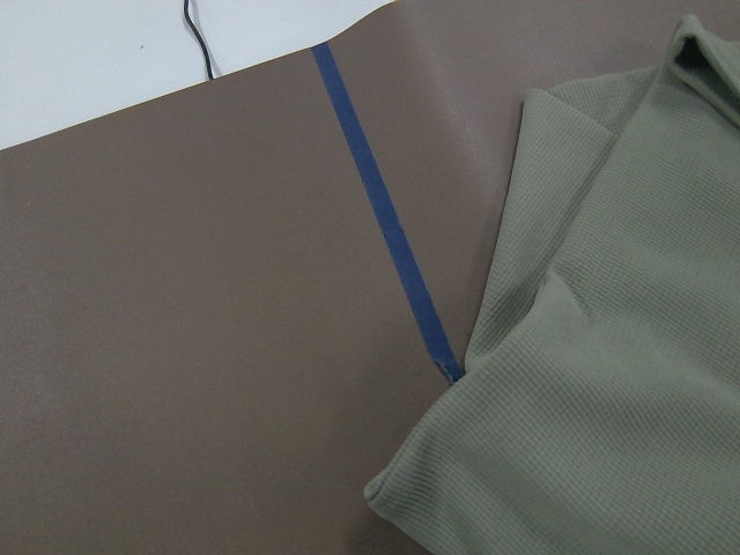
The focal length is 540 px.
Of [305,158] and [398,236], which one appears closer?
[398,236]

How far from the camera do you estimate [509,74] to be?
0.966ft

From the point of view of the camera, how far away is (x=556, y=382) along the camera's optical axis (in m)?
0.230

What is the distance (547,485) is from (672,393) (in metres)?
0.066

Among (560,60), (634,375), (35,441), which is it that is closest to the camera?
(634,375)

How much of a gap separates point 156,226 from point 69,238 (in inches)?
1.90

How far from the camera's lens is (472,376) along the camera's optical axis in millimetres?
221

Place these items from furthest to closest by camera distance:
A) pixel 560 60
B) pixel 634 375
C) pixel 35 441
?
pixel 560 60, pixel 35 441, pixel 634 375

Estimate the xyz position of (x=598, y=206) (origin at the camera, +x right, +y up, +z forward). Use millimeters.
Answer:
(110, 36, 261)

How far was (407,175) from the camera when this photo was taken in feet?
0.913

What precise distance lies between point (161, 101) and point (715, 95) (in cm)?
30.0

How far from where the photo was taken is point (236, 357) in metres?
0.254

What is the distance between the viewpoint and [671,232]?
0.253 metres

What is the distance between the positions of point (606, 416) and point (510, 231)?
9.3 cm

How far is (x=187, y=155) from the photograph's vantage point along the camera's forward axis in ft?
0.982

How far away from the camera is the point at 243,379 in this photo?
0.250 metres

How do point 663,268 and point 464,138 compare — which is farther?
point 464,138

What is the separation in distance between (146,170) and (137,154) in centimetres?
1.3

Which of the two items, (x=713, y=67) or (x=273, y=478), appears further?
(x=713, y=67)

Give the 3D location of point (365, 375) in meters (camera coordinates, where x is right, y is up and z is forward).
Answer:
(-0.002, -0.043, 0.244)

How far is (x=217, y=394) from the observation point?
249 mm

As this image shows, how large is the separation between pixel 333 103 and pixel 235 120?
57mm

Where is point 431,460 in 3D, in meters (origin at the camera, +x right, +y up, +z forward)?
(0.026, -0.076, 0.226)
